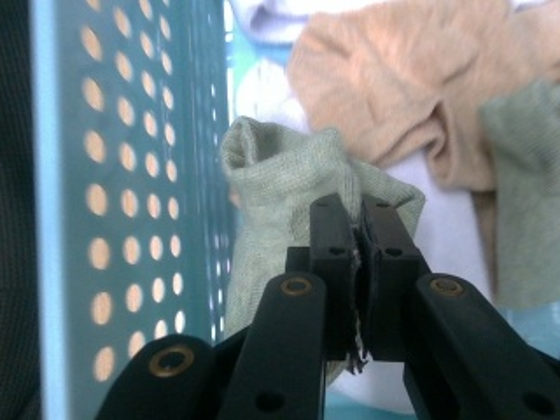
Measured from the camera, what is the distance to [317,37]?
159 mm

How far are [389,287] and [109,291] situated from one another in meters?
0.080

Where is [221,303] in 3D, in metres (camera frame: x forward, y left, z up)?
(0.173, 0.026, -0.042)

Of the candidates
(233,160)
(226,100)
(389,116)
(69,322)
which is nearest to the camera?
(69,322)

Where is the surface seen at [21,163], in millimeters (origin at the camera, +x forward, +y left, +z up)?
(200, 129, 23)

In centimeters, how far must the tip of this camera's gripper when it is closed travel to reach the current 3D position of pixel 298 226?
1.4

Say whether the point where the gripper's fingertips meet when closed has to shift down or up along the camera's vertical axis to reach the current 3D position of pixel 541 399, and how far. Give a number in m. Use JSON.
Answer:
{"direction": "down", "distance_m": 0.018}

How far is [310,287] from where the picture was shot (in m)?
0.073

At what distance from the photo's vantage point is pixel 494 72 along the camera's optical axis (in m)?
0.142

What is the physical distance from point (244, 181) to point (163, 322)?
0.064 meters

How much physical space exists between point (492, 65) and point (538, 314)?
10.5cm

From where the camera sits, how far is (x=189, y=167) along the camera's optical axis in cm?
17.0

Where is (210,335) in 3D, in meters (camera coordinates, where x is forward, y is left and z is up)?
(0.172, 0.030, -0.056)

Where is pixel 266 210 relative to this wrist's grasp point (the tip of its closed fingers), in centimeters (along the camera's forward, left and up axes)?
(1.1, 2.2, 0.6)

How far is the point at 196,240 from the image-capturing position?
170mm

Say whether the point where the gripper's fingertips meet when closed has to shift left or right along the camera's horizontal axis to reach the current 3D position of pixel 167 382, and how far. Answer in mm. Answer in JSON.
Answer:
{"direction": "left", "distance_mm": 34}

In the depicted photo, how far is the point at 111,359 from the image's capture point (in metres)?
0.111

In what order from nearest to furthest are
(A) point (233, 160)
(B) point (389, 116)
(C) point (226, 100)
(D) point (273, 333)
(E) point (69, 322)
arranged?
(D) point (273, 333)
(E) point (69, 322)
(A) point (233, 160)
(B) point (389, 116)
(C) point (226, 100)

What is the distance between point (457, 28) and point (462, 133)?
0.042 meters

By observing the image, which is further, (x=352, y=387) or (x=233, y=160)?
(x=352, y=387)

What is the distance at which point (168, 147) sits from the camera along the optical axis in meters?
0.155

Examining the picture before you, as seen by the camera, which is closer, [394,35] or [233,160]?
[233,160]

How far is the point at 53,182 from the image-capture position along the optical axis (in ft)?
0.320

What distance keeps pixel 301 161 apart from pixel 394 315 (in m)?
0.054

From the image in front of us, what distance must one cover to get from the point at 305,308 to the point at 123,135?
9.0 cm

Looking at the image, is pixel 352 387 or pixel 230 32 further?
pixel 230 32

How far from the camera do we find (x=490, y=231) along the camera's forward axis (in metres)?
0.141
